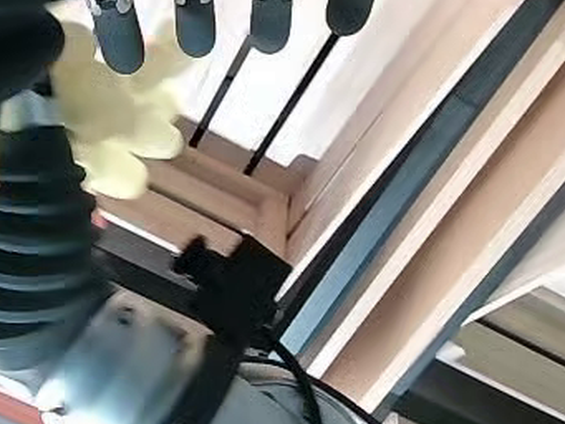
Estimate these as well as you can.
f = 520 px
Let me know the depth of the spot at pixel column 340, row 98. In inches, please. 21.3
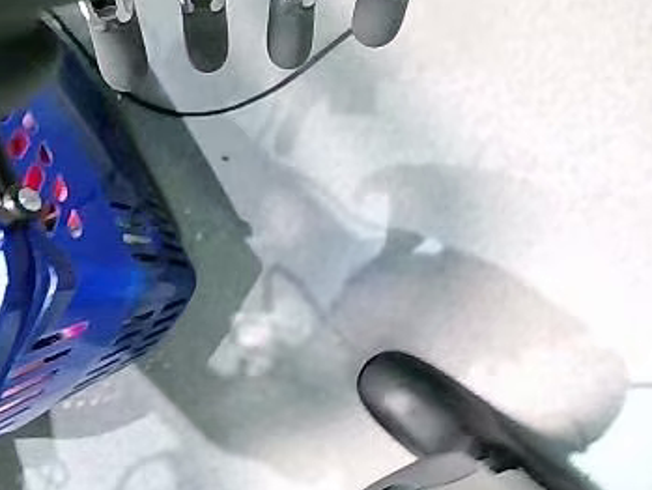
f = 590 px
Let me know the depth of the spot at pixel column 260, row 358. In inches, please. 23.6
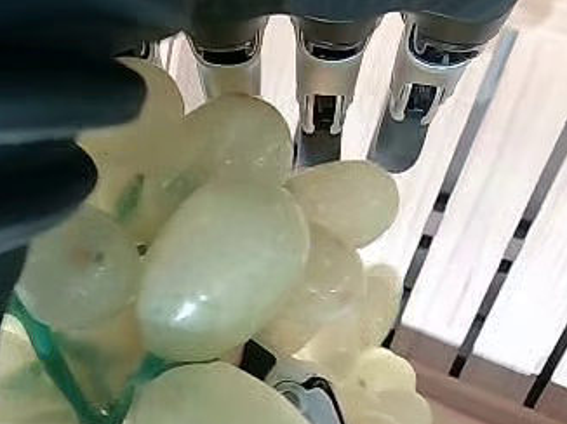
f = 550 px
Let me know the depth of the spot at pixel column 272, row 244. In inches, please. 3.9
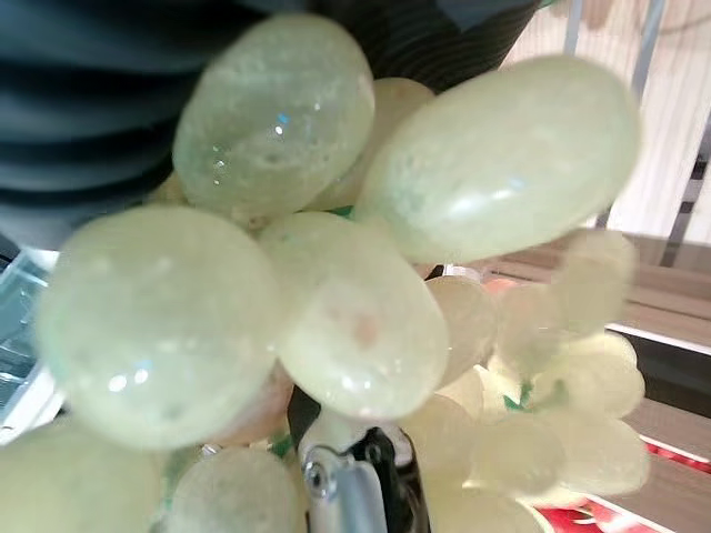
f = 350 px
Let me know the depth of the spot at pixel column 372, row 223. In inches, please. 2.6
